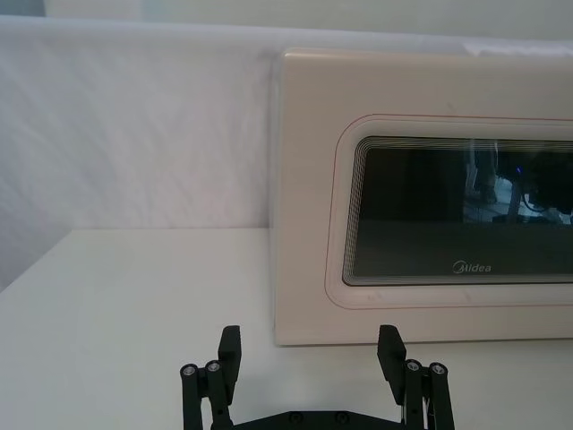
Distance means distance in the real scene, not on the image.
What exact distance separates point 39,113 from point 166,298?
1.021 ft

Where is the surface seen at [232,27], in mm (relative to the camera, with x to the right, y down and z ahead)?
(-77, -252, 473)

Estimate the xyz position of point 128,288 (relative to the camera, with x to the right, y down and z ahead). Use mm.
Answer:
(-186, 84, 408)

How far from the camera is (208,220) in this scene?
1.861 ft

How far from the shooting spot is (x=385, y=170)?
0.259m

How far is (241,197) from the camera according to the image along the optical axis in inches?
22.10

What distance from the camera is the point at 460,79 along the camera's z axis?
231 millimetres

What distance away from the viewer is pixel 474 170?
26.5 cm

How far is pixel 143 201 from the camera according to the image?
0.539 m

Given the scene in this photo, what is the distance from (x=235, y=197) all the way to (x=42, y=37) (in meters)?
0.318

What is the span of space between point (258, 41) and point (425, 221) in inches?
13.45

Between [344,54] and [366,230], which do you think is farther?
[366,230]

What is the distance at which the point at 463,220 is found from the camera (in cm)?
28.3

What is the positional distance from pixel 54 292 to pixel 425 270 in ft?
1.279

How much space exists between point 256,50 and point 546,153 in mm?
365

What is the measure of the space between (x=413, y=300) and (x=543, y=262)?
0.117 meters

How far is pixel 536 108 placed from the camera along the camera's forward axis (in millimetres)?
243

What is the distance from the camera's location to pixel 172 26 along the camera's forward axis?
18.03 inches

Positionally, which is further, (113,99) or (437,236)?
(113,99)

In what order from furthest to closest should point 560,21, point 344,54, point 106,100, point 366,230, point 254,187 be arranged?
point 560,21, point 254,187, point 106,100, point 366,230, point 344,54

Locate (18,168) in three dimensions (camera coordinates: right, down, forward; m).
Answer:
(-0.383, -0.065, 0.496)

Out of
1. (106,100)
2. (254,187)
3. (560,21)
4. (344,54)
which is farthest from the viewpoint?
(560,21)
